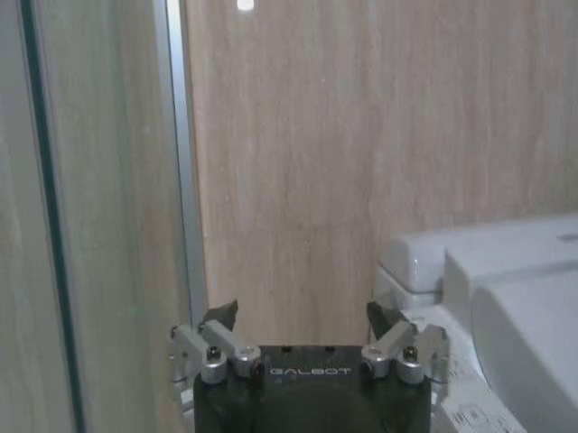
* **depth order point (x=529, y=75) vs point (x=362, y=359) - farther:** Point (x=529, y=75).
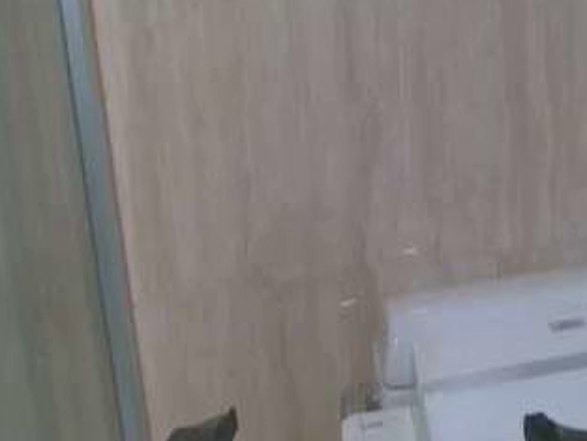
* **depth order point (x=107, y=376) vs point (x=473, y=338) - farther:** Point (x=107, y=376).
